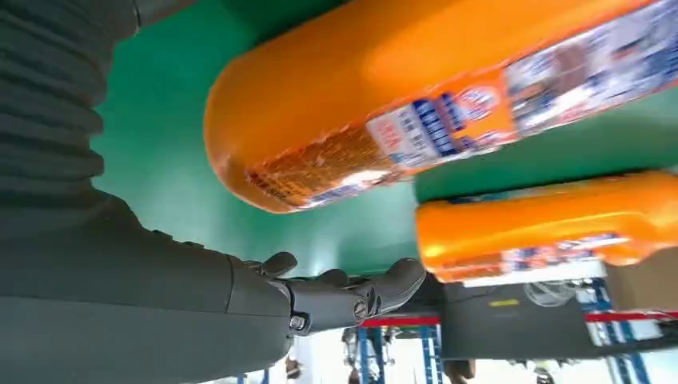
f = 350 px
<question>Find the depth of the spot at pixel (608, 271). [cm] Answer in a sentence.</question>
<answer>The camera sees the spot at pixel (608, 271) at a depth of 69.2 cm.</answer>
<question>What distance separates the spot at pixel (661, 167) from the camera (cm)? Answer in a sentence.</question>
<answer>Relative to the camera, the spot at pixel (661, 167) sits at a depth of 31.2 cm.</answer>
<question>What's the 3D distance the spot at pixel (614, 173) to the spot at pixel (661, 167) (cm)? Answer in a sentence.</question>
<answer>A string stretched from the spot at pixel (614, 173) to the spot at pixel (661, 167) would measure 3.6 cm.</answer>
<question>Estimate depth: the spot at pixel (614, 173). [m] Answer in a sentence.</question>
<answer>Measured from the camera, the spot at pixel (614, 173) is 0.322 m away.</answer>
